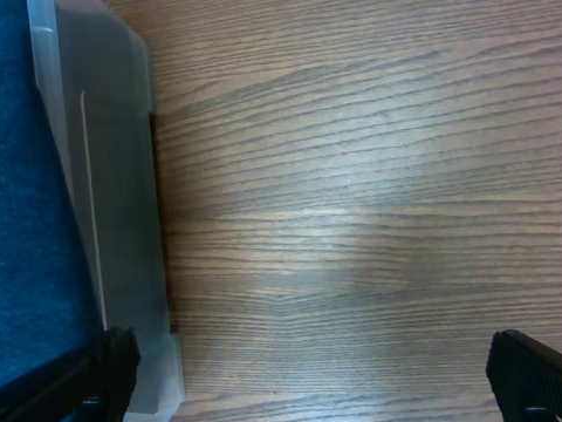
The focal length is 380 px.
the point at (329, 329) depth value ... 33cm
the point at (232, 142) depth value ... 34cm
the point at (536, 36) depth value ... 28cm
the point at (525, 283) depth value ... 29cm
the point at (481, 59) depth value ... 29cm
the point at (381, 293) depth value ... 32cm
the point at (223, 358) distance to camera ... 35cm
